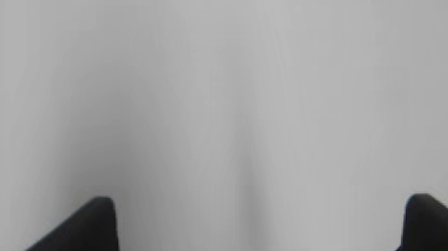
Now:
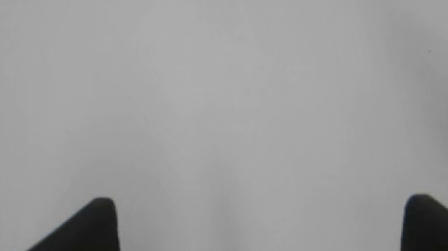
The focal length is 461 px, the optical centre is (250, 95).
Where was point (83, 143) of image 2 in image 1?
[49, 7]
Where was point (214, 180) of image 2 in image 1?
[215, 59]
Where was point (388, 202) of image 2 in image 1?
[420, 90]
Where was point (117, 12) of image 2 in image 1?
out of view
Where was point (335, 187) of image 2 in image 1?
[359, 71]
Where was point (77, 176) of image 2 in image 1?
[48, 51]
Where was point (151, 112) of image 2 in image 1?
out of view
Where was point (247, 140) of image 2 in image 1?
[254, 6]
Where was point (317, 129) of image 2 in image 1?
out of view
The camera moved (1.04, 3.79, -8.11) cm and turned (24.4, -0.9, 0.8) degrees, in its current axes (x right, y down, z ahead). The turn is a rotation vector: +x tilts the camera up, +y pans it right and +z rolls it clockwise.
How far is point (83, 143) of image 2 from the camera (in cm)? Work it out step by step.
Match in image 1: (49, 7)
Lens distortion: small
Corrected for the turn = (49, 7) rotated by (-24.4, 0.9, -0.8) degrees = (56, 209)
Parallax in y = 209 − 143 = 66 px
Pixels from centre = 209 − 95 = 114 px
Depth = (focal length × move down − pixels from centre × move ahead) / parallax = (461 × 3.79 − 114 × (-8.11)) / 66 = (1747.19 − (-924.54)) / 66 = 2671.73 / 66 = 40.5 cm
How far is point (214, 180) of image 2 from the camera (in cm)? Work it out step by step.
Match in image 1: (215, 59)
Lens distortion: small
Corrected for the turn = (215, 59) rotated by (-24.4, 0.9, -0.8) degrees = (221, 263)
Parallax in y = 263 − 180 = 83 px
Pixels from centre = 263 − 95 = 168 px
Depth = (focal length × move down − pixels from centre × move ahead) / parallax = (461 × 3.79 − 168 × (-8.11)) / 83 = (1747.19 − (-1362.48)) / 83 = 3109.67 / 83 = 37.5 cm
